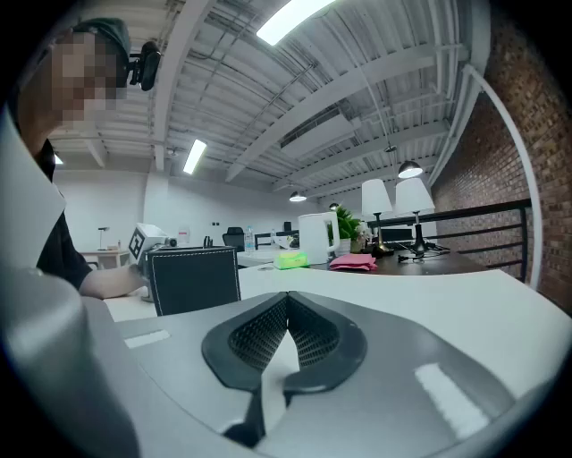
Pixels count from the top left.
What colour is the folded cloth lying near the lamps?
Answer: Pink
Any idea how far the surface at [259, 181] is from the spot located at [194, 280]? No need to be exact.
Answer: 473 centimetres.
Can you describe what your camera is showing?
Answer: A person in a cap with a device mounted on it is at a white table holding a white object near a black stitched box, with lamps, a plant and a brick wall in the large room behind.
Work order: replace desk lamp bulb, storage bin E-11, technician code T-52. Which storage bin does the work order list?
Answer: E-11
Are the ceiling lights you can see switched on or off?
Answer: The ceiling lights are switched on.
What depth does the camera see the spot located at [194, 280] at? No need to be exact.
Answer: 11 centimetres.
